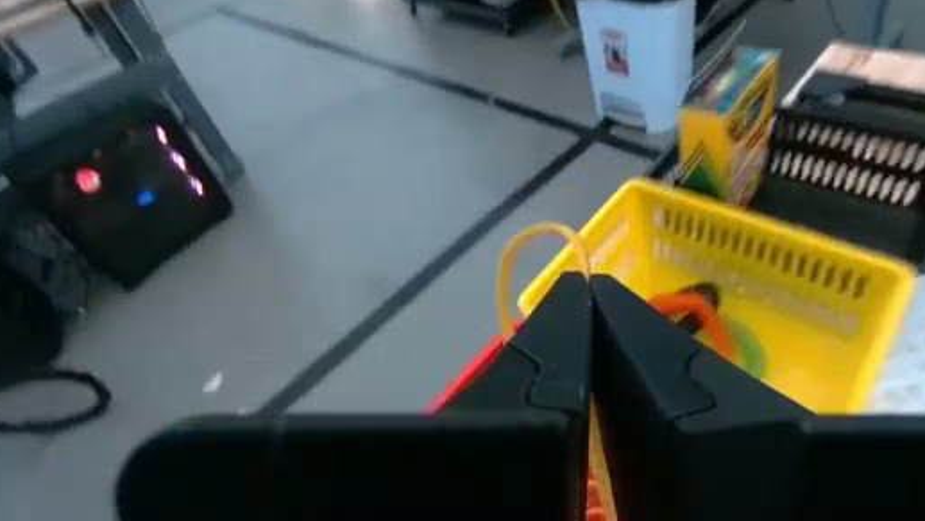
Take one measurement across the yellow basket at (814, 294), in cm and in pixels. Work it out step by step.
True size ≈ 15.4 cm
Edge pixels: (587, 225), (889, 349)
Size in pixels = √((889 − 587)² + (349 − 225)²) = 326 px
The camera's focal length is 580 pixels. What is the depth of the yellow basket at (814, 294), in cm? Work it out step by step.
Depth = focal length × true size / size in pixels = 580 × 15.4 / 326 = 27.4 cm
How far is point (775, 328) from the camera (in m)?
0.32
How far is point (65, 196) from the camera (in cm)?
186.5
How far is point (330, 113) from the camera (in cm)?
269.0
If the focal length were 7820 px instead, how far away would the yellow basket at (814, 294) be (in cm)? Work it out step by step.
Depth = focal length × true size / size in pixels = 7820 × 15.4 / 326 = 369.4 cm
